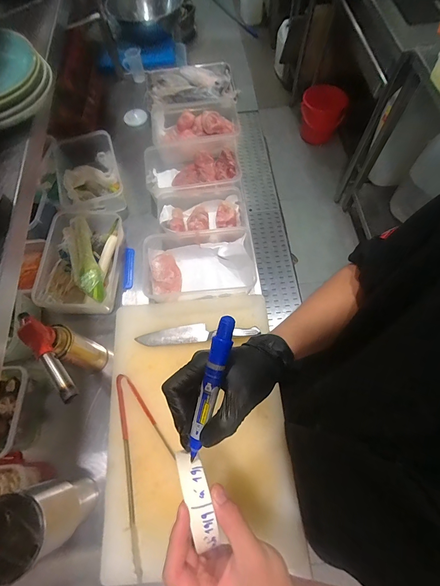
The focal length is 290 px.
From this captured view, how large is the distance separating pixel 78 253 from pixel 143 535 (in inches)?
22.46

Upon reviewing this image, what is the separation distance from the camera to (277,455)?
55.7 centimetres

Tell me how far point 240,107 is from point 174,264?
194.4 cm

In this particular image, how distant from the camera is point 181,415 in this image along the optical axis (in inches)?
11.09

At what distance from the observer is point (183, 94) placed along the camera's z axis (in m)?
0.876

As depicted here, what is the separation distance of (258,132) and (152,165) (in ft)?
4.641

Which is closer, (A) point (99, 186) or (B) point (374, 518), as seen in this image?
(B) point (374, 518)

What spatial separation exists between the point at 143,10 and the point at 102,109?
1.903ft

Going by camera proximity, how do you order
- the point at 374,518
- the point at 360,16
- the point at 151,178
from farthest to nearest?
the point at 360,16 → the point at 151,178 → the point at 374,518

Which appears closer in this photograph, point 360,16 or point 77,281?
point 77,281

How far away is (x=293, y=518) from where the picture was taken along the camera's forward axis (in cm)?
51.4

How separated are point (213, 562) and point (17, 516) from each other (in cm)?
28.1

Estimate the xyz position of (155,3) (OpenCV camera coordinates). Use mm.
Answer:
(-255, -1142, 1143)

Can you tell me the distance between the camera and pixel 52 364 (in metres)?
0.424

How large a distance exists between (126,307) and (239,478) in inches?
16.85

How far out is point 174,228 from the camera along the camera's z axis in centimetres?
72.0

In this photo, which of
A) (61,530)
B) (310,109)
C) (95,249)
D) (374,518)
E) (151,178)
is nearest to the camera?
(374,518)

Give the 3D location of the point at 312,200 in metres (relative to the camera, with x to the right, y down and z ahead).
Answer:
(0.498, -0.502, 1.561)

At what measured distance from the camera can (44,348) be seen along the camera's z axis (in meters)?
0.435

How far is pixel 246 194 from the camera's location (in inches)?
70.61

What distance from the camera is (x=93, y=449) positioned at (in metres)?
0.584

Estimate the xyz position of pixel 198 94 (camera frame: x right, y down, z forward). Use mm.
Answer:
(-65, -601, 877)

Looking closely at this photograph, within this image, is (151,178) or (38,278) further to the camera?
(151,178)
